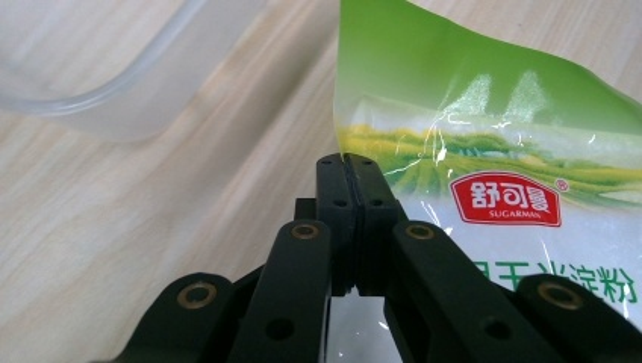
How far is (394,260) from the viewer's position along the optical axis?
0.08 m

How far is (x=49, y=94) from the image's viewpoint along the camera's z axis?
12.0cm

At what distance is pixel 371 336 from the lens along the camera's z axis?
0.406ft

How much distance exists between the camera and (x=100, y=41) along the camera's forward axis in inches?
4.97

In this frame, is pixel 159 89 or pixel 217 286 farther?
pixel 159 89

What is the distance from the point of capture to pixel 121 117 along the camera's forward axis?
107 mm

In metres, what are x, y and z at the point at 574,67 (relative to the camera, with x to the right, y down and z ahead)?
(0.112, -0.051, 0.144)

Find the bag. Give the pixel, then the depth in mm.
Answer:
(500, 152), 122 mm

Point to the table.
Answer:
(114, 227)

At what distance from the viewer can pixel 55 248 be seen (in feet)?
0.37

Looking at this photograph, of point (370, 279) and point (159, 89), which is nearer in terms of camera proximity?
point (370, 279)

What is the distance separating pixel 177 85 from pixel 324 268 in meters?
0.09

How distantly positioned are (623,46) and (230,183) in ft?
0.67

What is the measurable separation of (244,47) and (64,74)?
0.222 feet

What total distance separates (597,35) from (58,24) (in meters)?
0.24

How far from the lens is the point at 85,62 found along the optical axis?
0.12 m

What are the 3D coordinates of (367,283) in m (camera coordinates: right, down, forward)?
(0.012, 0.026, 0.084)

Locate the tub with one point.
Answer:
[114,83]

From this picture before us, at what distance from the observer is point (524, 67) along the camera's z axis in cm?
13.1

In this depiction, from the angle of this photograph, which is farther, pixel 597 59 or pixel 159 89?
pixel 597 59
